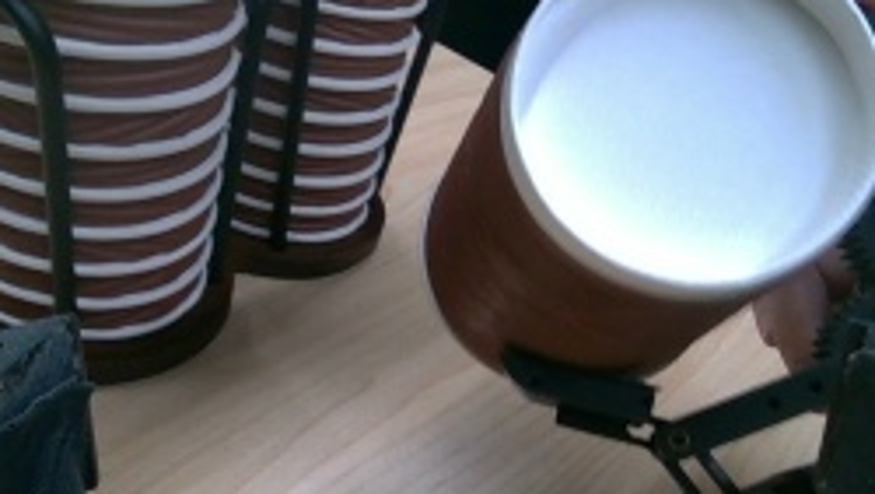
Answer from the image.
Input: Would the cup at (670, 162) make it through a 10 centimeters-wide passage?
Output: Yes.
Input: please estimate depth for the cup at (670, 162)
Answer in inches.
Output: About 5.4 inches from the camera.
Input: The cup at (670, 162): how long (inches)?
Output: Roughly 4.4 inches at its longest.
